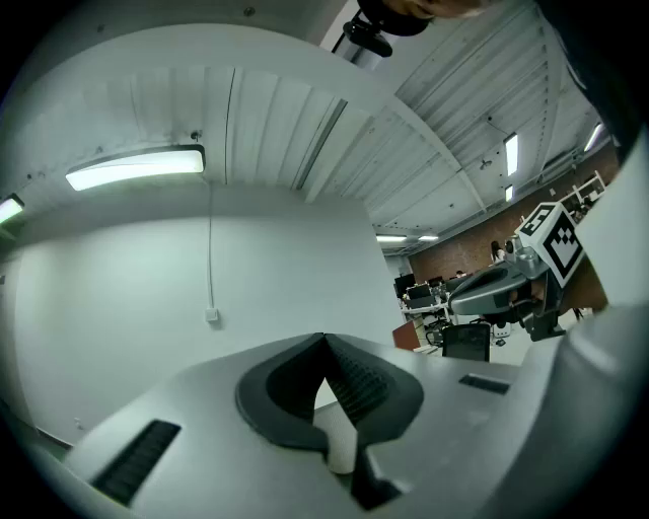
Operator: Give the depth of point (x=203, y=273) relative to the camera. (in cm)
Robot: Estimated at 100cm.
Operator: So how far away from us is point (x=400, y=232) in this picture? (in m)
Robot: Roughly 3.95m from the viewpoint.
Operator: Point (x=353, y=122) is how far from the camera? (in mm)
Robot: Around 1004mm.
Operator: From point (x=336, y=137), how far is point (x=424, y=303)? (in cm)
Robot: About 398cm.
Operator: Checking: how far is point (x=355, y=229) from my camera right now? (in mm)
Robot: That's 1978mm.
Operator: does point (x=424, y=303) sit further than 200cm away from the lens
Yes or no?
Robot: Yes
